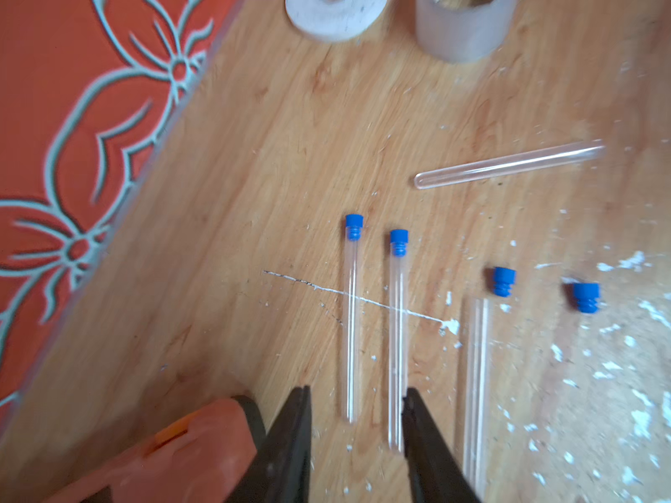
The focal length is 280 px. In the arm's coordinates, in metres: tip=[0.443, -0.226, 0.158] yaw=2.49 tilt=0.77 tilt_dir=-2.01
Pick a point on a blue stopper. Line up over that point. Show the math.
Blue stopper: at (355, 226)
Spot straight below the gripper: (396, 360)
Offset right in the image ~ -0.032 m
Offset up in the image ~ 0.108 m
Image right, in the arm's axes = (cos(yaw), sin(yaw)) = (cos(2.49), sin(2.49)) = (-0.795, 0.606)
Image up, in the arm's axes = (-sin(yaw), cos(yaw)) = (-0.606, -0.795)
Move = offset right * image right + offset up * image up = -0.032 * (-0.795, 0.606) + 0.108 * (-0.606, -0.795) = (-0.040, -0.105) m
Target = tip + move = (0.443, -0.226) + (-0.040, -0.105) = (0.403, -0.331) m
Length of the move = sqrt((-0.040)**2 + (-0.105)**2) = 0.112 m
Lined up before moving (within 0.02 m)? 0.112 >= 0.02, so no
